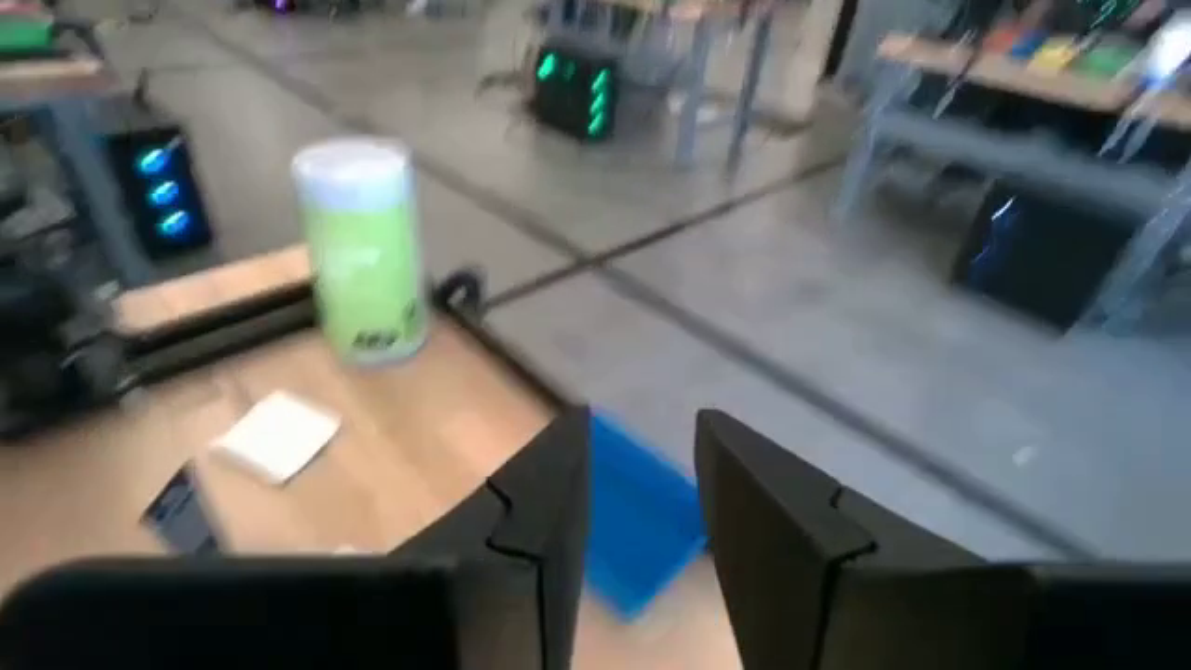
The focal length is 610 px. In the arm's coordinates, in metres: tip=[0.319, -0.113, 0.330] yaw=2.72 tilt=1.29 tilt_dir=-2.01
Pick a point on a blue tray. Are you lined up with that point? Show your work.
Blue tray: at (633, 512)
Spot straight below the gripper: below the image
Error right in the image ~ 0.038 m
Error up in the image ~ 0.250 m
Image right, in the arm's axes = (cos(yaw), sin(yaw)) = (cos(2.72), sin(2.72)) = (-0.912, 0.409)
Image up, in the arm's axes = (-sin(yaw), cos(yaw)) = (-0.409, -0.912)
Move = error right * image right + error up * image up = 0.038 * (-0.912, 0.409) + 0.250 * (-0.409, -0.912) = (-0.137, -0.212) m
Goal = tip + move = (0.319, -0.113) + (-0.137, -0.212) = (0.182, -0.325) m
Distance to move = sqrt((-0.137)**2 + (-0.212)**2) = 0.252 m
Lined up (within 0.02 m)? 0.252 >= 0.02, so no
